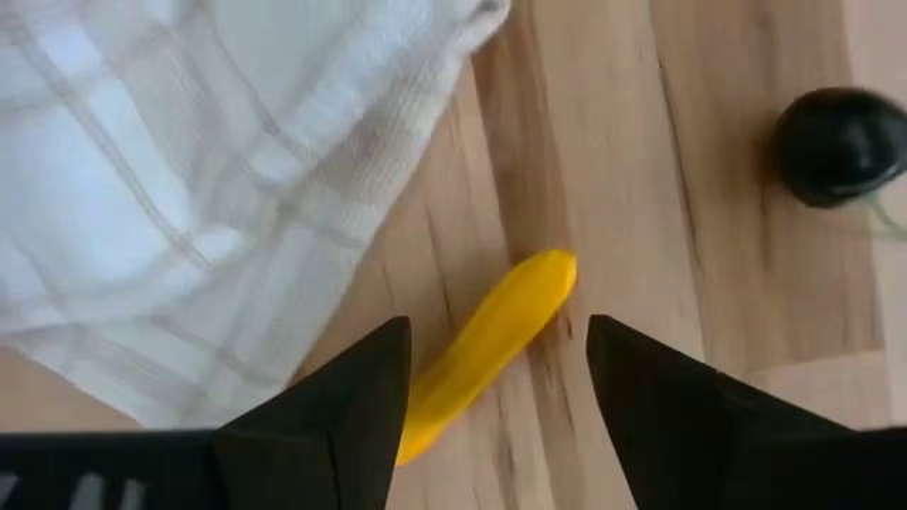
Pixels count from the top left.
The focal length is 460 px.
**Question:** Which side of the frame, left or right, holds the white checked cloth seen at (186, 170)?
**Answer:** left

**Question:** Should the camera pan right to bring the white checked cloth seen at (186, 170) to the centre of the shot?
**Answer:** no

